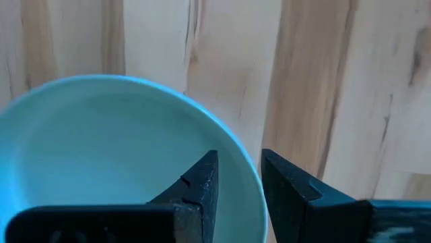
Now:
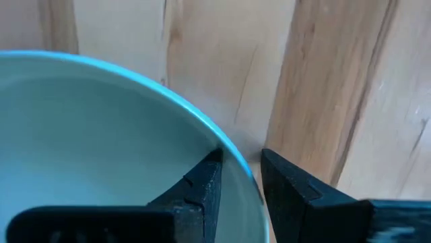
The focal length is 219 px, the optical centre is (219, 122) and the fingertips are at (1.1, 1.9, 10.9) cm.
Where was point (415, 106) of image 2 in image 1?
[378, 108]
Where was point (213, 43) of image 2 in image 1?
[221, 64]
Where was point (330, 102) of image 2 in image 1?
[311, 105]
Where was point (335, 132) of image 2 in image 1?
[317, 128]
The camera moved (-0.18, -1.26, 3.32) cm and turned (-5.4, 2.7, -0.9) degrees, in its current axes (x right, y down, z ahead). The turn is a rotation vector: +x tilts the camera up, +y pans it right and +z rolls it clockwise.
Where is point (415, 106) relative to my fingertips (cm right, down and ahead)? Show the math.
Match in image 1: (378, 108)
Lens distortion: small
With the camera's turn undone = (378, 108) rotated by (5.4, -2.7, 0.9) degrees = (365, 90)
Disparity in x = 365 − 415 = -50 px
Pixels from centre = 365 − 219 = 146 px
Depth = (focal length × move right − pixels from centre × move ahead) ÷ disparity = (219 × (-0.18) − 146 × 3.32) ÷ (-50) = (-39.42 − 484.72) ÷ (-50) = -524.14 ÷ (-50) = 10.5 cm
Right of the camera = (x − centre x) × depth ÷ focal length = (415 − 219) × 10.5 ÷ 219 = 9.4 cm
Down from the camera = (y − centre y) × depth ÷ focal length = (106 − 122) × 10.5 ÷ 219 = -0.8 cm
From the fingertips = (right, down, depth) − fingertips = (9.4, -0.8, 10.5) − (1.1, 1.9, 10.9) = (8.3, -2.7, -0.4) cm
Is that point where the fingertips would close? no
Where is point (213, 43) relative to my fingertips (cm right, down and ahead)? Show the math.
Match in image 1: (221, 64)
Lens distortion: small
With the camera's turn undone = (221, 64) rotated by (5.4, -2.7, 0.9) degrees = (212, 41)
Disparity in y = 41 − 43 = -2 px, too small to triangulate
Depth ≈ 9.3 cm
Right of the camera = (x − centre x) × depth ÷ focal length = (213 − 219) × 9.3 ÷ 219 = -0.3 cm
Down from the camera = (y − centre y) × depth ÷ focal length = (43 − 122) × 9.3 ÷ 219 = -3.4 cm
From the fingertips = (right, down, depth) − fingertips = (-0.3, -3.4, 9.3) − (1.1, 1.9, 10.9) = (-1.4, -5.3, -1.6) cm
Is that point where the fingertips would close? no
